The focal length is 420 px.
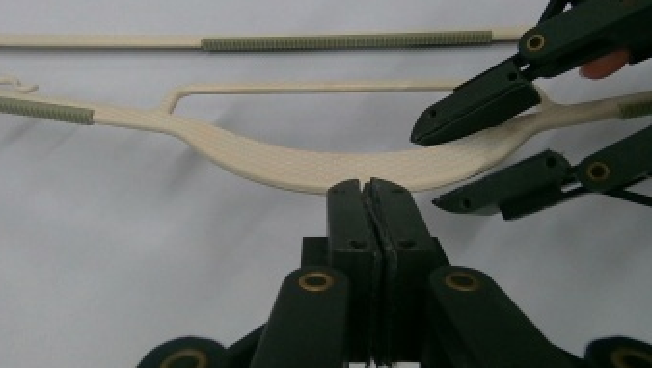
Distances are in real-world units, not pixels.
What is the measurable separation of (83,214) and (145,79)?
0.247 feet

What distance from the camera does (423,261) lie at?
2.87 inches

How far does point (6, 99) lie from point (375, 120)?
16.7 cm

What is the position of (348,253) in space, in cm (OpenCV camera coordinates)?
(0.4, 1.2, 7.5)

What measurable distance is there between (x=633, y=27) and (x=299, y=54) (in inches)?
5.76

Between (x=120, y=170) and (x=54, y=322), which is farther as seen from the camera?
(x=120, y=170)

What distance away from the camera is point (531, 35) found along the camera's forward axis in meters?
0.128

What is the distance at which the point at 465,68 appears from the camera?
0.707 ft

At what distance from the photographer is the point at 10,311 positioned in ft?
0.572

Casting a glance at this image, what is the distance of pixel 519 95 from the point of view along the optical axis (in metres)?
0.131

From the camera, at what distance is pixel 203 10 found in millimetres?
233

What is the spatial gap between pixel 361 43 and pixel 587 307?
160 millimetres

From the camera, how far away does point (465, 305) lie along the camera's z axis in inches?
2.47

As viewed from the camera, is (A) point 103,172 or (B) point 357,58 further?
(B) point 357,58

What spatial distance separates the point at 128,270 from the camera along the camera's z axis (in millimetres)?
180

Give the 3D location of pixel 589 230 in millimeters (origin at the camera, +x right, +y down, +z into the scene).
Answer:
(115, 20, 182)

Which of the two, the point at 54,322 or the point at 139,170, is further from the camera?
the point at 139,170

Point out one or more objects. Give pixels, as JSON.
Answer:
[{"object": "hanger", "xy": [299, 166]}]
